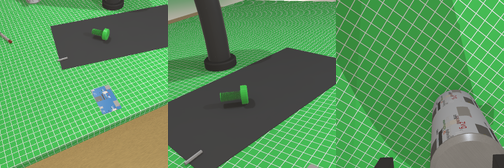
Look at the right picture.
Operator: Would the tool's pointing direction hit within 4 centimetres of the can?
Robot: Yes.
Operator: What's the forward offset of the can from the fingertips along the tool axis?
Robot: ~2.7 centimetres.
